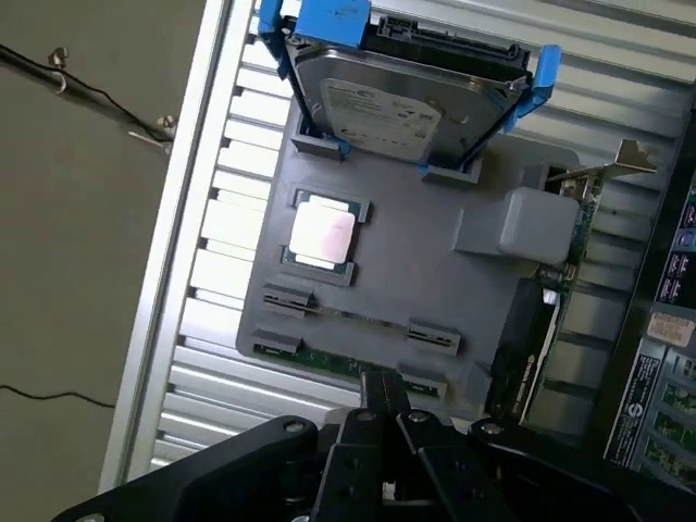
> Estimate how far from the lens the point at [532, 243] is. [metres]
Roughly 0.177 m
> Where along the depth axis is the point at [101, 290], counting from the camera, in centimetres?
Roughly 118.3 cm
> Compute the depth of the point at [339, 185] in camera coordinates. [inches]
Roughly 12.6 in
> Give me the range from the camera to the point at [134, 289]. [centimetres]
Roughly 117.1 cm
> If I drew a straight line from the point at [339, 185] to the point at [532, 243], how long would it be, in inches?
Roughly 6.8 in
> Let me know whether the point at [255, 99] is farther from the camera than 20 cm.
Yes
